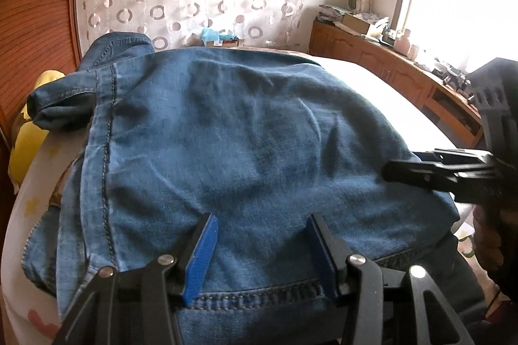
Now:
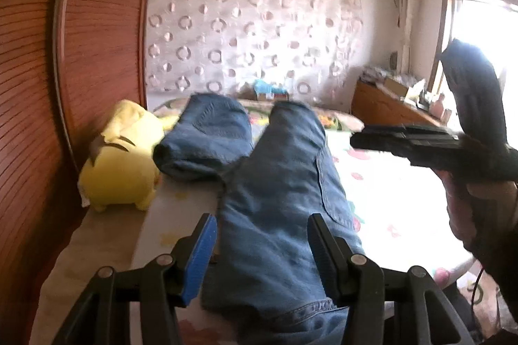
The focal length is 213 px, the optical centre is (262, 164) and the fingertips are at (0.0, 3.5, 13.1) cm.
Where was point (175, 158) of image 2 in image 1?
[42, 107]
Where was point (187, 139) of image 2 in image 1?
[58, 82]
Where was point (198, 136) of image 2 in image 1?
[72, 76]
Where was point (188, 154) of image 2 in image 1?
[56, 98]
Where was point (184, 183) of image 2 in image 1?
[61, 136]
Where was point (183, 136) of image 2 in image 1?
[56, 81]
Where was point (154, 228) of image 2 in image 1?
[24, 195]
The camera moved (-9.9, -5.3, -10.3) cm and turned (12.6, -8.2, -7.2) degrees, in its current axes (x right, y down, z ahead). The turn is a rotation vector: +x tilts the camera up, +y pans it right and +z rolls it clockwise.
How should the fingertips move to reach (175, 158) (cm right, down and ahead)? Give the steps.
Same point in image 1: (42, 107)
Lens distortion: too large to triangulate
Depth by eye ≈ 29.2 cm
Right of the camera ≈ -12.8 cm
Down from the camera ≈ -0.8 cm
Offset = (right, down, depth) - fingertips = (-12.8, -0.8, 29.2) - (0.0, 3.5, 13.1) = (-12.8, -4.3, 16.1) cm
Between the fingers? no
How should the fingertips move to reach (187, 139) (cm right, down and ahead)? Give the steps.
Same point in image 1: (58, 82)
Lens distortion: too large to triangulate
Depth by eye ≈ 31.1 cm
Right of the camera ≈ -11.4 cm
Down from the camera ≈ -3.7 cm
Offset = (right, down, depth) - fingertips = (-11.4, -3.7, 31.1) - (0.0, 3.5, 13.1) = (-11.4, -7.2, 18.0) cm
Between the fingers? no
